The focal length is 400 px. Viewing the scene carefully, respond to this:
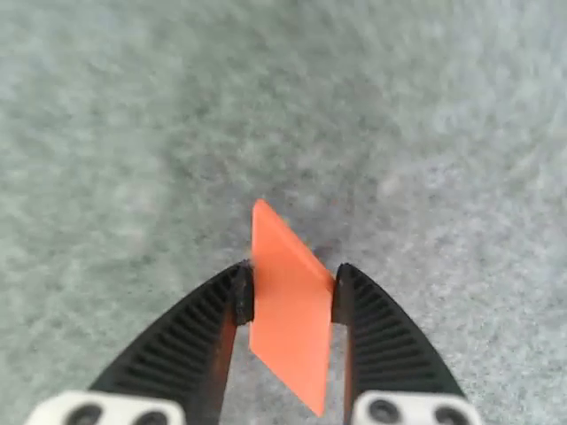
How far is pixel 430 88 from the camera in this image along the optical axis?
12.7 centimetres

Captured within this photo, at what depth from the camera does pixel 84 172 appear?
0.439 ft

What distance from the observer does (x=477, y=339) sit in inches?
5.69

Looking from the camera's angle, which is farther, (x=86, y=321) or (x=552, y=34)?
(x=86, y=321)

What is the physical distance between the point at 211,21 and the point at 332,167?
5.9cm

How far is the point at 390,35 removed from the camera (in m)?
0.123

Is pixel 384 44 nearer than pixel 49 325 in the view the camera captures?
Yes

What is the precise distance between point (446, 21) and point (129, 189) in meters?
0.114

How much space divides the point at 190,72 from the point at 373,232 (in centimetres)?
7.9

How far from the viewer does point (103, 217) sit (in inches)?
5.39

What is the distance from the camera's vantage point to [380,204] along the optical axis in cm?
13.5

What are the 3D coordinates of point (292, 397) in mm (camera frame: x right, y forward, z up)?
(0, 150, -69)

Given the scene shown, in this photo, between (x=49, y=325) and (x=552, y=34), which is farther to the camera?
(x=49, y=325)

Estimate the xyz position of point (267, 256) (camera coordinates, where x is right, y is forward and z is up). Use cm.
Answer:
(-0.7, 12.3, -1.3)

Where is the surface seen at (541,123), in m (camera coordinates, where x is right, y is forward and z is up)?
(0.080, 0.128, 0.029)

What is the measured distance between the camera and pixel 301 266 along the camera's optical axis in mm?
122

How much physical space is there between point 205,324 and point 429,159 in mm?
87

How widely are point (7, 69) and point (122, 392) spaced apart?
0.111 metres

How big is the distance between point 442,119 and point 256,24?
66 millimetres

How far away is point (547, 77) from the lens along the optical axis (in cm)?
12.5

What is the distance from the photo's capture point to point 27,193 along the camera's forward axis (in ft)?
0.444
